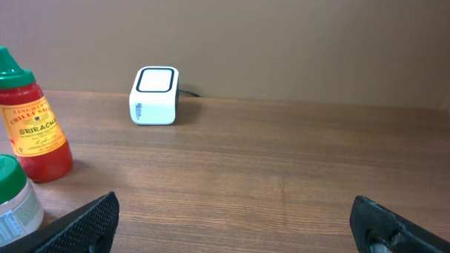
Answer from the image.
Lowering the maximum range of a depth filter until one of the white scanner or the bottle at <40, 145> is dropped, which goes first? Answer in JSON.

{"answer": "the white scanner"}

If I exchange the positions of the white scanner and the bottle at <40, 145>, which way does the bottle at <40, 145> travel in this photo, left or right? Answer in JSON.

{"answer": "right"}

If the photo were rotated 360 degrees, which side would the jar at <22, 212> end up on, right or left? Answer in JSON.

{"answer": "left"}

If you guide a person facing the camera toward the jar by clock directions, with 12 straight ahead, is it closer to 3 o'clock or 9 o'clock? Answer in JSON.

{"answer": "3 o'clock"}

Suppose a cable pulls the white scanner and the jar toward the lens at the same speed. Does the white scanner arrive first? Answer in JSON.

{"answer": "no"}

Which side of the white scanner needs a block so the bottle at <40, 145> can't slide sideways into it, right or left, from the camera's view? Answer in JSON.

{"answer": "left"}

